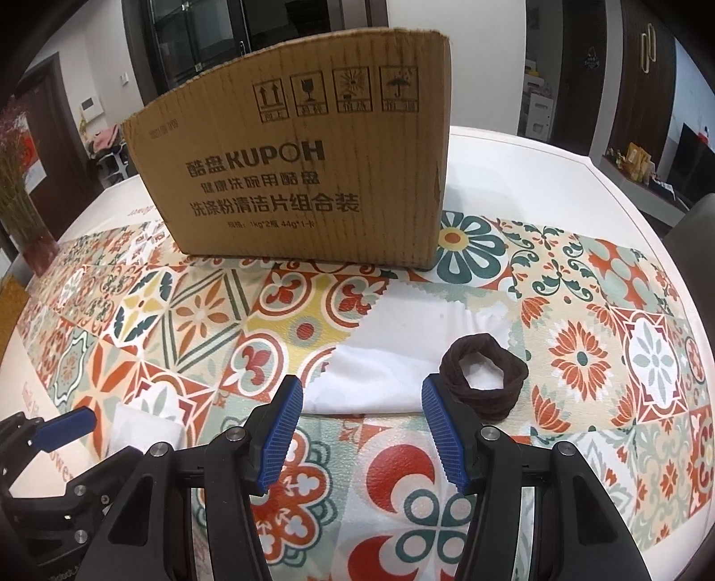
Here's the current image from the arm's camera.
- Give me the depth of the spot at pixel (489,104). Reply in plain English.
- 87.4 cm or so.
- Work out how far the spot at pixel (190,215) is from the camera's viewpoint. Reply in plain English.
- About 17.8 cm.
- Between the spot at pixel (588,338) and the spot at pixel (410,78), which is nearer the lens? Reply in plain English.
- That would be the spot at pixel (410,78).
